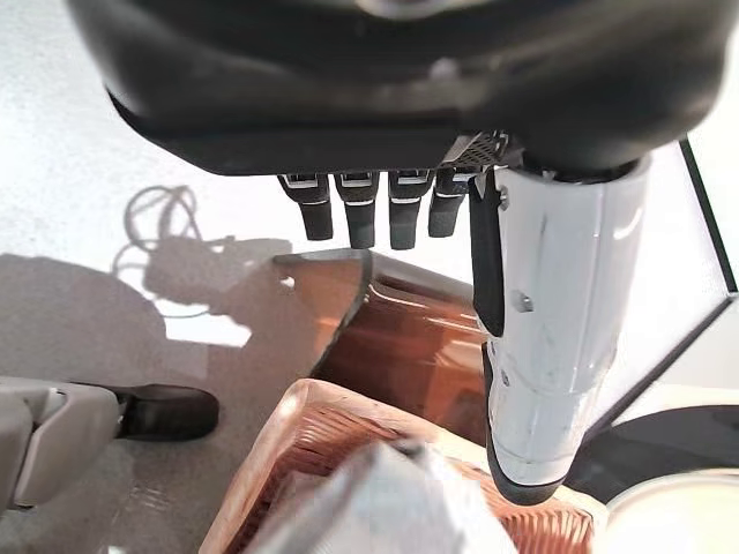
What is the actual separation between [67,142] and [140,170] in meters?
0.083

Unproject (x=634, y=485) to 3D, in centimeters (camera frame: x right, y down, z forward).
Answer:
(26.2, 22.1, 38.4)

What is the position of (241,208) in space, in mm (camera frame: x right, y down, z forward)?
(-194, -89, 526)

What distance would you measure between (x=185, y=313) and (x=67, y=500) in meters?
0.234

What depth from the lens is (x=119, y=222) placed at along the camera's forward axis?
464mm

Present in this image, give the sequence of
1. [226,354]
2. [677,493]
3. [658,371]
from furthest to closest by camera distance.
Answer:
[658,371] → [226,354] → [677,493]

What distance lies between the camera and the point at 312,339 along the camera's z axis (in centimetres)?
55.2

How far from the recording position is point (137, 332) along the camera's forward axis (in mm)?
458

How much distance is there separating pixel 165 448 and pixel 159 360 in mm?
107

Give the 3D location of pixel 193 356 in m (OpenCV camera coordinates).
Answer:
(-0.239, 0.109, 0.480)

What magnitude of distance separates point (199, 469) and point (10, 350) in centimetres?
24.9

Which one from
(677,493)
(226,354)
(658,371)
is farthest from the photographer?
(658,371)

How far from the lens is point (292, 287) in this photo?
545mm

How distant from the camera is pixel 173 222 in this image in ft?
1.601

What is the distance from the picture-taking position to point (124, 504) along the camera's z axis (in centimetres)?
43.4

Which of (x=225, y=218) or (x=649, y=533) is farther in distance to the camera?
(x=225, y=218)

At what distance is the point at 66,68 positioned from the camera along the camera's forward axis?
0.465 m

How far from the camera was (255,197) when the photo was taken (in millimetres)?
536

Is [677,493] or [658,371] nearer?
[677,493]

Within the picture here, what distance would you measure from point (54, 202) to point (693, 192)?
5.627 feet

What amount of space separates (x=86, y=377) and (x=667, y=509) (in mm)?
620

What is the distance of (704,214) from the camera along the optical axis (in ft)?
4.237
